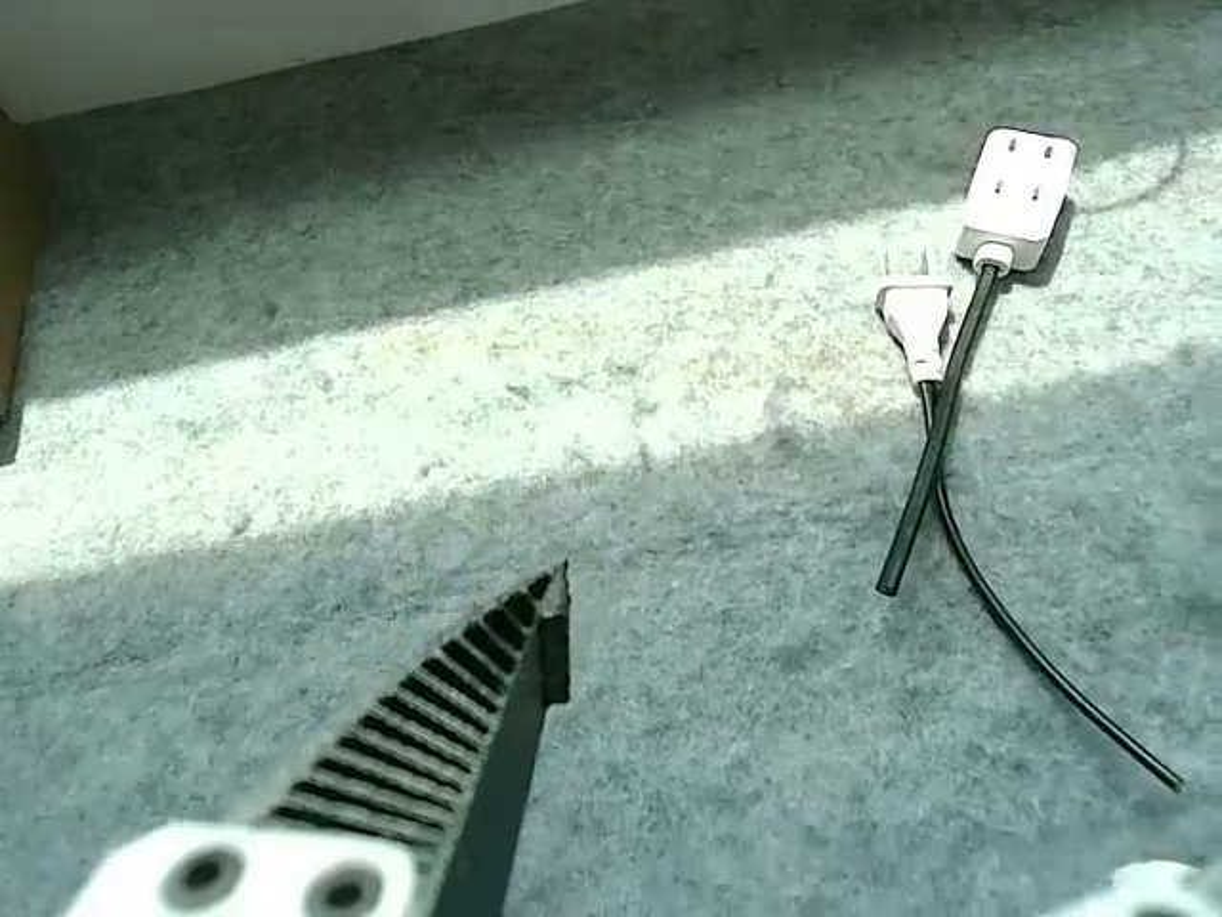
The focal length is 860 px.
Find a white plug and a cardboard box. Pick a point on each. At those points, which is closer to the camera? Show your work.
White plug: pixel (1020, 180), depth ≈ 29.1 cm
Cardboard box: pixel (23, 163), depth ≈ 36.2 cm
Comparison: 29.1 < 36.2
Closer to the camera: white plug
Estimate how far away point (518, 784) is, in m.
0.098
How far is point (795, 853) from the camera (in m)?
0.205
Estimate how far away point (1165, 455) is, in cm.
25.0
